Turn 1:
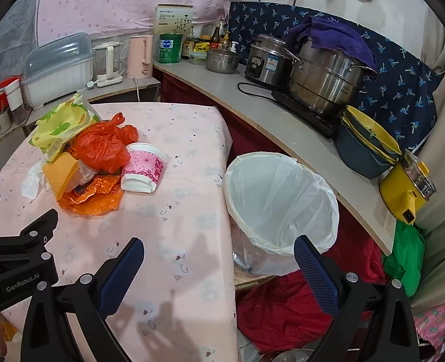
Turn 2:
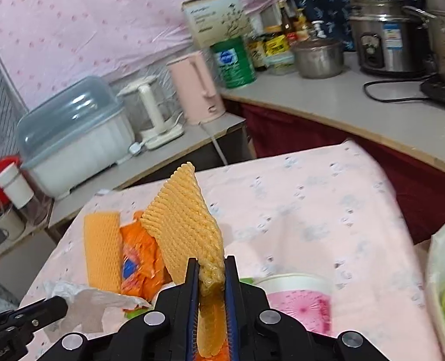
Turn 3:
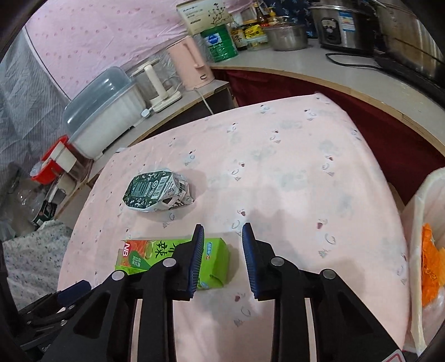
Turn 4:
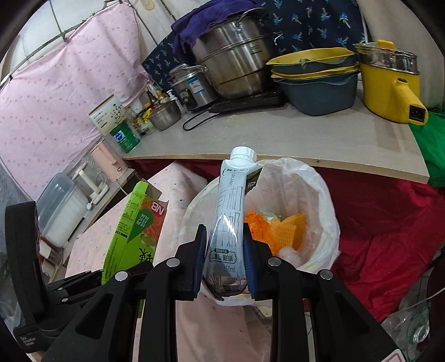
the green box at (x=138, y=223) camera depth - 18.2 centimetres
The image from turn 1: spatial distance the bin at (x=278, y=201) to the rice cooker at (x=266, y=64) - 62.6 centimetres
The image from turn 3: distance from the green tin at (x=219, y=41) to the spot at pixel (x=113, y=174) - 70.1 centimetres
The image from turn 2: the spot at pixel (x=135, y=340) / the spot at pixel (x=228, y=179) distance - 45.7 centimetres
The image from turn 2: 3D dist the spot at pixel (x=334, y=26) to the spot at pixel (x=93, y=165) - 117.4 centimetres
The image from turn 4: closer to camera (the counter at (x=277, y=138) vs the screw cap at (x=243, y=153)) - the screw cap
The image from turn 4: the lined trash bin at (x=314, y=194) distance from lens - 23.9 centimetres
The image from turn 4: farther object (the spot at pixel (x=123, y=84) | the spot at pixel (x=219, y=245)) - the spot at pixel (x=123, y=84)
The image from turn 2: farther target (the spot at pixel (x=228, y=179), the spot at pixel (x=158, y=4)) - the spot at pixel (x=158, y=4)
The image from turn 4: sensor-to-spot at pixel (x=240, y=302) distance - 16.1 centimetres
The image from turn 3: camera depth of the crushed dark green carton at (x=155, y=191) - 20.4 centimetres
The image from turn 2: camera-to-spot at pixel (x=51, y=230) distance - 67.9 centimetres
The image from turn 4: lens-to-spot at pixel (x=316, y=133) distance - 29.9 centimetres
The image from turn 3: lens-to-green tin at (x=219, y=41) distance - 57.2 centimetres
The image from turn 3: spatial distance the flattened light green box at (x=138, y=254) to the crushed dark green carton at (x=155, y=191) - 8.3 centimetres
